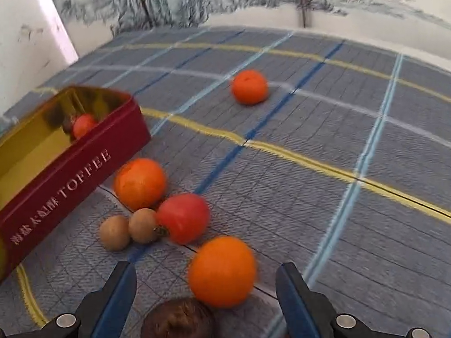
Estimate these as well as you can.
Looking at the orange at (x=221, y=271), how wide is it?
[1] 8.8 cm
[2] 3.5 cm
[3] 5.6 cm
[2] 3.5 cm
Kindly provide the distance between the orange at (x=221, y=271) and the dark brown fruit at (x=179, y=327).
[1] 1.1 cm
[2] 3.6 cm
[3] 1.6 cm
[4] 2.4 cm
[2] 3.6 cm
